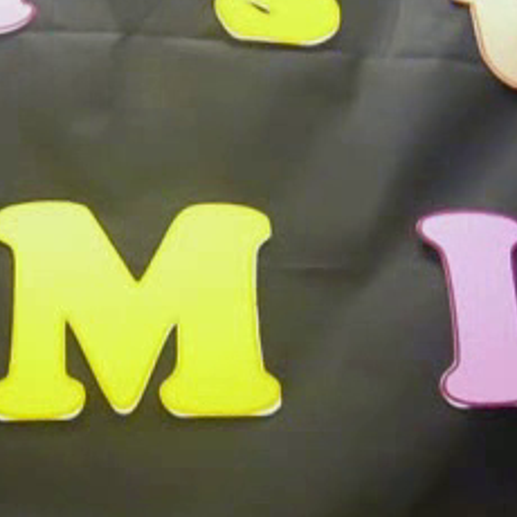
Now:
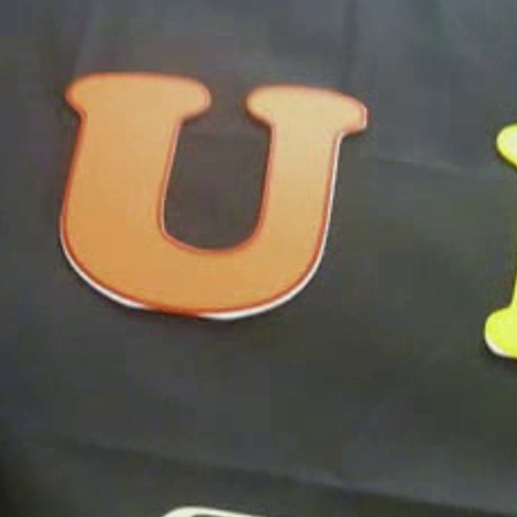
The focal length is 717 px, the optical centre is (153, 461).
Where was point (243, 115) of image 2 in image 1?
out of view
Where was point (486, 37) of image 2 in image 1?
out of view
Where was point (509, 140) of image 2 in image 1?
[1, 222]
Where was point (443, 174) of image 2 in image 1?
out of view
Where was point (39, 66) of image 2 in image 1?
out of view
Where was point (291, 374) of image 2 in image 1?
out of view
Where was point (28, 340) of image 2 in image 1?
out of view
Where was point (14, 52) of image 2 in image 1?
out of view
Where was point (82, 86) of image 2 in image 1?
out of view
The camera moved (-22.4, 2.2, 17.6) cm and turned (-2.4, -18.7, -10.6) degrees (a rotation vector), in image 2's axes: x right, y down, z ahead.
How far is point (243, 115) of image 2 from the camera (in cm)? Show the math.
In image 1: out of view, so can't triangulate
Estimated depth ≈ 64.3 cm
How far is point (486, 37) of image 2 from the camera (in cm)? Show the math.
In image 1: out of view, so can't triangulate
Estimated depth ≈ 59.1 cm
